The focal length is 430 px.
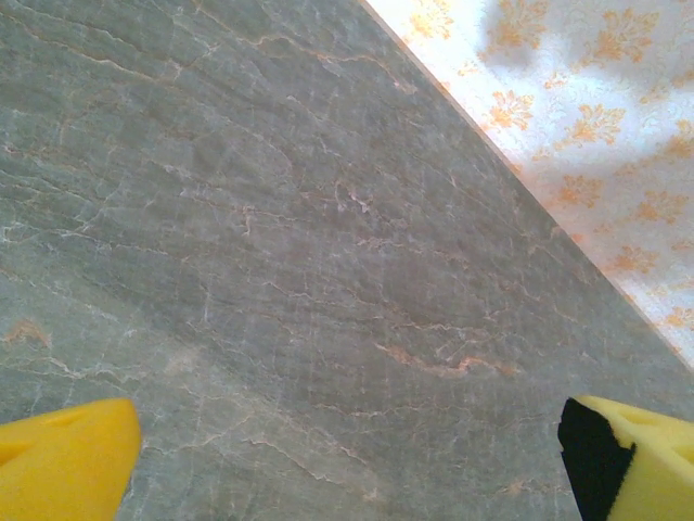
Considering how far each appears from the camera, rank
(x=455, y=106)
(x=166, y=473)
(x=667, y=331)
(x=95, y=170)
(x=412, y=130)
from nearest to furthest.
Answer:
(x=166, y=473), (x=95, y=170), (x=412, y=130), (x=455, y=106), (x=667, y=331)

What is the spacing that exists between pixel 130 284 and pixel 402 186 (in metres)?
0.254

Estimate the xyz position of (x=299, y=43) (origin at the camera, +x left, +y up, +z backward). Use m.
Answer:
(0.037, 0.194, -0.378)

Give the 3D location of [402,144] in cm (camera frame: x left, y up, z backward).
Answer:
(-6.0, 11.5, -42.0)

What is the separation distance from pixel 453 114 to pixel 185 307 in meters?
0.383

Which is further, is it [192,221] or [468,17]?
[468,17]

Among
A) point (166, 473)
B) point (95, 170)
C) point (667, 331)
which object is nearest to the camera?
point (166, 473)

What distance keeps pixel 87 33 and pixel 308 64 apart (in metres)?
0.173

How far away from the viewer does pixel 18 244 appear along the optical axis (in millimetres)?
215

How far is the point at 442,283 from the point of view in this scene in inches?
15.45

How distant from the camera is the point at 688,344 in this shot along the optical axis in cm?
66.4

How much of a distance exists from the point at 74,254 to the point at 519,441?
0.387m

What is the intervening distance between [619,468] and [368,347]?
0.252 metres

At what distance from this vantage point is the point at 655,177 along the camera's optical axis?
0.493 meters

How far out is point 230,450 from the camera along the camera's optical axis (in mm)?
243

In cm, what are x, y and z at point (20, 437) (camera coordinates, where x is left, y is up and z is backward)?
(5.3, -2.9, -7.0)

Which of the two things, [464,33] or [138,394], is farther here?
[464,33]

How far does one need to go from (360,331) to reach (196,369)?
124 millimetres

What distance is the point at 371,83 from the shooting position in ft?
1.381

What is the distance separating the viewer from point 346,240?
1.119 feet

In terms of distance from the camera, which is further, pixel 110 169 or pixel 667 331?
pixel 667 331

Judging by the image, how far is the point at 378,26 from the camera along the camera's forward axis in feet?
1.507

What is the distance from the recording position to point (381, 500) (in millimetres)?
290
